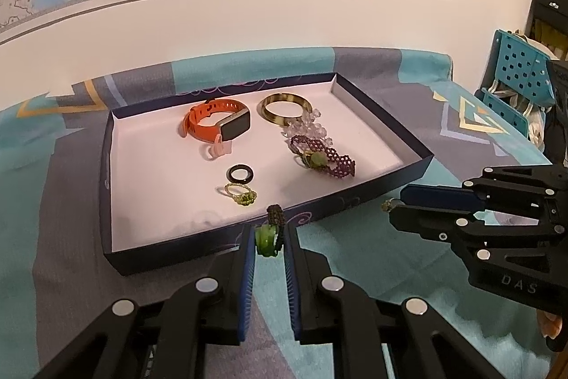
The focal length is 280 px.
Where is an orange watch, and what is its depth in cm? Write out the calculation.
Pixel: (236, 124)
Edges: (183, 120), (249, 120)
Size in the image = 249 - 183 = 66 px
Real size: about 7.1 cm
Distance from the camera = focal length * real size / size in the image = 280 * 7.1 / 66 = 30.1 cm
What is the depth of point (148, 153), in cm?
26.1
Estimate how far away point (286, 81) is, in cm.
34.0
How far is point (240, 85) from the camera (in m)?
0.318
